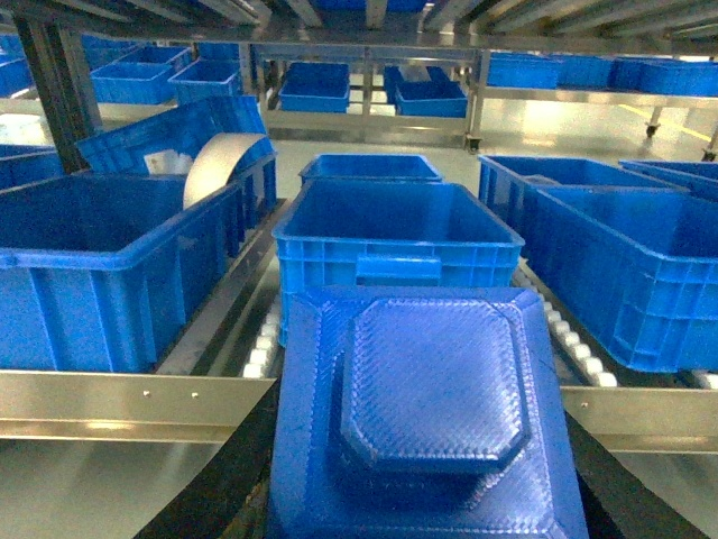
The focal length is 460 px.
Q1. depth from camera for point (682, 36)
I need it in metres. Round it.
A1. approx. 1.14 metres

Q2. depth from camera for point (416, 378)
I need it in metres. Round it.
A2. approx. 0.06 metres

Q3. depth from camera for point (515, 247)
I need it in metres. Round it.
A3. approx. 0.56 metres

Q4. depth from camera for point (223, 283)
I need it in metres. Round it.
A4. approx. 0.82 metres

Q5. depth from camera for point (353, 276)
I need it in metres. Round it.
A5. approx. 0.58 metres

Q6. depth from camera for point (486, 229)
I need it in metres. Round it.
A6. approx. 0.72 metres

